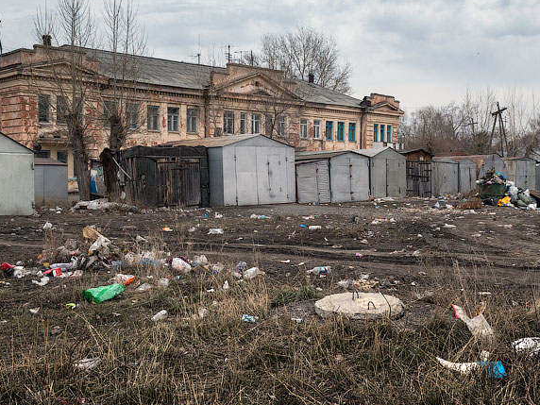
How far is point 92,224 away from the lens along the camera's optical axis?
16.1 m

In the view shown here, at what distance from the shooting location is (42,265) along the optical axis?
8.58m

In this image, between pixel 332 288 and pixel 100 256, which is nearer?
pixel 332 288

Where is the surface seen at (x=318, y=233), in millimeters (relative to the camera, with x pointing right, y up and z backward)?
(1118, -716, -12977)

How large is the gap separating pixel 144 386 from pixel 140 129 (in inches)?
1156

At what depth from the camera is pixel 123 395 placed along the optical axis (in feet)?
11.4

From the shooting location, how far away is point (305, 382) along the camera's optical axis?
338cm

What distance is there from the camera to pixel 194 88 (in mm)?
34358

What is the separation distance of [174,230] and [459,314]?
10.2 m

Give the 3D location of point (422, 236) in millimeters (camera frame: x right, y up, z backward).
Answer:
(3254, -726, -12026)

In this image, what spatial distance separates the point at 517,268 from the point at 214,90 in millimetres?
28464

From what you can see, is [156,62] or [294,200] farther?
[156,62]

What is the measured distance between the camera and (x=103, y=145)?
31.7 meters

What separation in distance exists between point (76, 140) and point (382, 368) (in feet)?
70.9

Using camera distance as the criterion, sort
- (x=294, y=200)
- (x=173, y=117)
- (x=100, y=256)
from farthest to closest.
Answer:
1. (x=173, y=117)
2. (x=294, y=200)
3. (x=100, y=256)

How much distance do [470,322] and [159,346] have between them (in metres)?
2.39

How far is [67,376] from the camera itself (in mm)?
3736

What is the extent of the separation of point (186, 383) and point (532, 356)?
89.0 inches

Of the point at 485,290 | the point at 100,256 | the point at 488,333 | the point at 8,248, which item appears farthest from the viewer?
the point at 8,248

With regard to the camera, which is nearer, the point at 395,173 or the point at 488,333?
the point at 488,333

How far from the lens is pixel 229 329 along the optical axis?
4.78m

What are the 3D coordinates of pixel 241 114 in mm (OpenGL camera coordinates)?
(-1839, 5633, -36627)

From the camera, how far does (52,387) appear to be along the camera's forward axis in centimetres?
346
